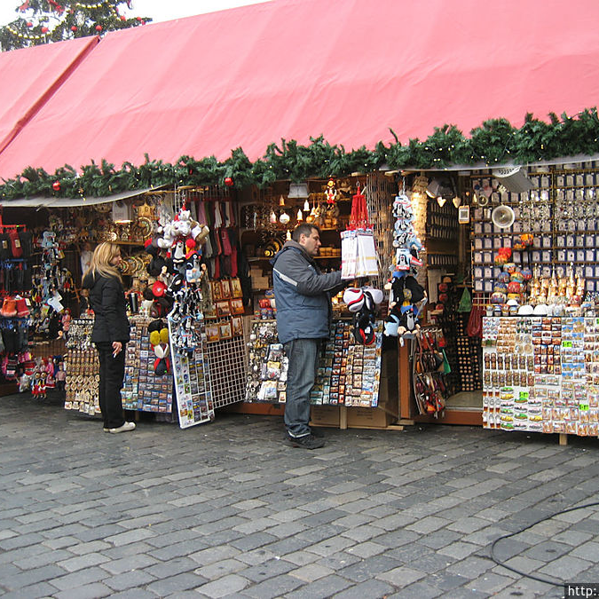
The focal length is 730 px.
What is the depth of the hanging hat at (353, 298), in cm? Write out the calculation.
Opposite edges: (353, 287), (353, 312)
Real size ≈ 22.1 cm
Size in the image = 312 - 287 = 25 px
Depth = focal length × real size / size in the image = 730 × 22.1 / 25 = 645.3 cm
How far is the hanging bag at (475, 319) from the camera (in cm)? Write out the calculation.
Opposite edges: (476, 305), (472, 337)
Real size ≈ 34.0 cm
Size in the image = √((476 - 472)² + (337 - 305)²) = 32 px
Depth = focal length × real size / size in the image = 730 × 34.0 / 32 = 775.6 cm
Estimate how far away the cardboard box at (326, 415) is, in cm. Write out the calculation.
Opposite edges: (310, 416), (339, 416)
Real size ≈ 28.8 cm
Size in the image = 339 - 310 = 29 px
Depth = focal length × real size / size in the image = 730 × 28.8 / 29 = 725.0 cm
